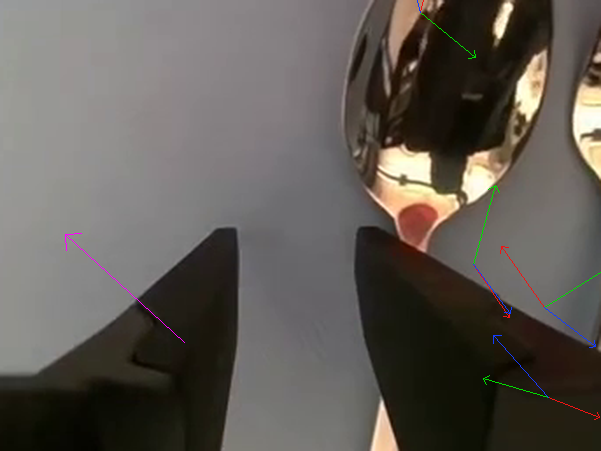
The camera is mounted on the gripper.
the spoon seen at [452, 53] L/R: Right
